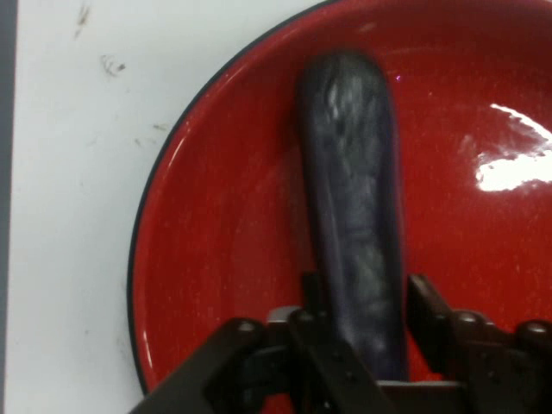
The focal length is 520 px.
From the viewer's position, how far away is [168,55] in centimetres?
27.4

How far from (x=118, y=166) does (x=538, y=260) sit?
0.661 feet

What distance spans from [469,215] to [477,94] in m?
0.056

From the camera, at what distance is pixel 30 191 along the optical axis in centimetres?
27.3

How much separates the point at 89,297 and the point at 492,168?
19.9 cm

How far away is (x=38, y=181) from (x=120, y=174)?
45 mm

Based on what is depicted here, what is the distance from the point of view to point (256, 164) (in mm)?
248

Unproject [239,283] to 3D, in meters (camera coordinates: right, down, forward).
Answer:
(-0.017, 0.036, 0.240)

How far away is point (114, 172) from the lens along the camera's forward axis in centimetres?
26.7

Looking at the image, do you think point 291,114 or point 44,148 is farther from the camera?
point 44,148

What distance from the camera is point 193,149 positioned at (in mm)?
227

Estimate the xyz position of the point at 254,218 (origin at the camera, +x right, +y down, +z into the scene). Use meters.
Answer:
(-0.011, 0.006, 0.245)

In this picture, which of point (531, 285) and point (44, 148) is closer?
point (531, 285)

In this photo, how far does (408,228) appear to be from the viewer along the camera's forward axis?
0.235 meters

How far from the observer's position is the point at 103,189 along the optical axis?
266mm

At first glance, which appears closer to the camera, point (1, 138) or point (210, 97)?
point (210, 97)

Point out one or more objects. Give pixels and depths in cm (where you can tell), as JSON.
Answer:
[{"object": "red plate", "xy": [216, 242], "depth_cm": 24.1}, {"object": "eggplant", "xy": [354, 198]}]

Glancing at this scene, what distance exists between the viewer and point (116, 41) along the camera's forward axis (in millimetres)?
281
